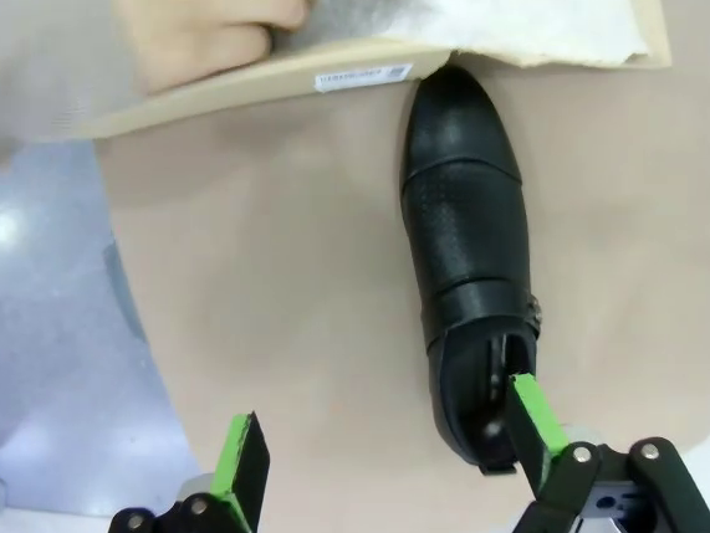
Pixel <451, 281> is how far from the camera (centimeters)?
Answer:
About 26.4 cm.
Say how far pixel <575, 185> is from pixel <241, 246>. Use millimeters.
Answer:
About 261 mm.
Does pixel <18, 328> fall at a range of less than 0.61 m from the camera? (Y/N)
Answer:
N.
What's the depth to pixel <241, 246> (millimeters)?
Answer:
About 322 mm.
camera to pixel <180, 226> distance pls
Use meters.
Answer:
About 0.316 m.
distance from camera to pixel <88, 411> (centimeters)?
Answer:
About 134.6 cm.
